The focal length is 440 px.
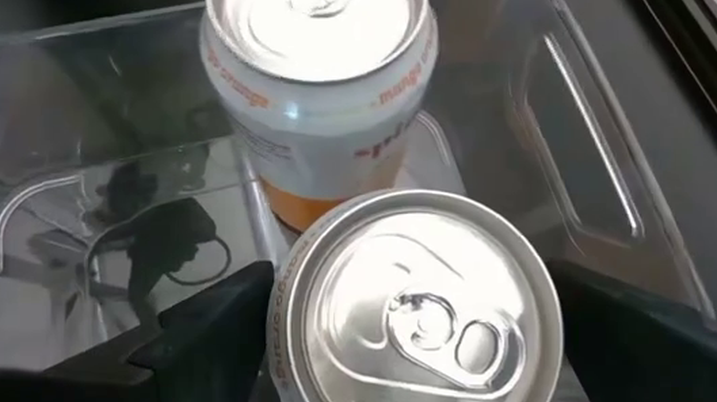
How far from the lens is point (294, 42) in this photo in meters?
0.092

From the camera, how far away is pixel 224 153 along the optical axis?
22.0 centimetres

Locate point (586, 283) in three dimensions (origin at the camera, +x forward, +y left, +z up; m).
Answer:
(0.090, -0.047, -0.017)

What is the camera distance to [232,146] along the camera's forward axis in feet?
0.727

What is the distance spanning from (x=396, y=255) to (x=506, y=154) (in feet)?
0.532

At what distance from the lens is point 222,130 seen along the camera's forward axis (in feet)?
0.735

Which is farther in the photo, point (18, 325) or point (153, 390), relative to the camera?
point (18, 325)

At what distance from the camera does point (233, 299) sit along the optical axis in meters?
0.081

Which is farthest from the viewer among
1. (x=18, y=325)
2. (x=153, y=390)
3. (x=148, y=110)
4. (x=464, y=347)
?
(x=148, y=110)

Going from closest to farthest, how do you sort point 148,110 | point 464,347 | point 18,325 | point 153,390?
point 153,390 < point 464,347 < point 18,325 < point 148,110

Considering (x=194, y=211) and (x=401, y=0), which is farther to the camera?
(x=194, y=211)

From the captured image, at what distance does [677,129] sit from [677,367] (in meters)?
0.232

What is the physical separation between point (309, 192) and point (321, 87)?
5.0 centimetres

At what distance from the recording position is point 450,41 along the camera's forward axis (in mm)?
252

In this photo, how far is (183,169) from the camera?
0.216 m

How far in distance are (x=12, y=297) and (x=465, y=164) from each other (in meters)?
0.218

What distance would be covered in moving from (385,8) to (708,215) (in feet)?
0.757

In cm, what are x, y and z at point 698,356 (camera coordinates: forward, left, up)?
(6.2, -4.9, -2.3)

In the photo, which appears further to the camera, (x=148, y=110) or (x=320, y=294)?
(x=148, y=110)

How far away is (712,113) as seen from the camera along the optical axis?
0.249 metres

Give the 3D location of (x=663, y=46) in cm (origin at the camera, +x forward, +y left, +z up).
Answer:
(26.2, -18.6, 9.4)

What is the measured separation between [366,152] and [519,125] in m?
0.153

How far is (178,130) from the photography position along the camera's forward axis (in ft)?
0.729
